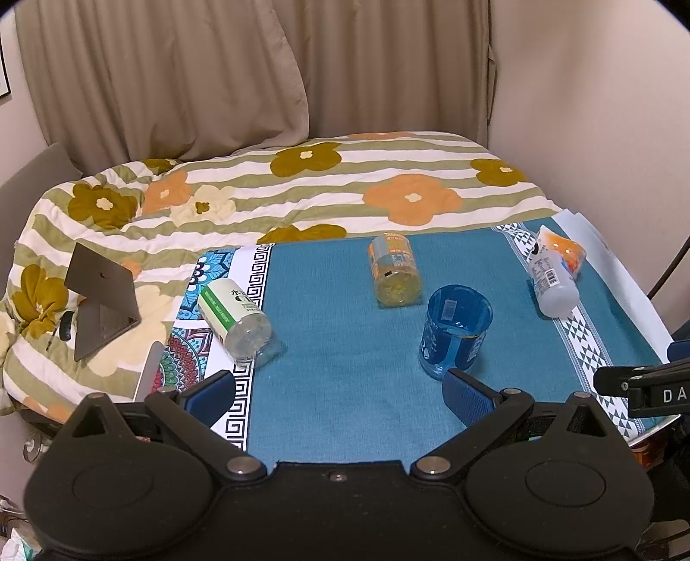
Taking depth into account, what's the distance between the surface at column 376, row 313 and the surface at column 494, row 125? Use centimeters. Approx. 136.2 centimetres.
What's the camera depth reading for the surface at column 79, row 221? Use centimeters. Approx. 85.2 centimetres.
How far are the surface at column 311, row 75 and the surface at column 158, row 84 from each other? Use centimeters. Approx. 70.2 centimetres.
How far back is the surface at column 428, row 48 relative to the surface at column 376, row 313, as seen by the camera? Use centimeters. Approx. 67.2 centimetres.
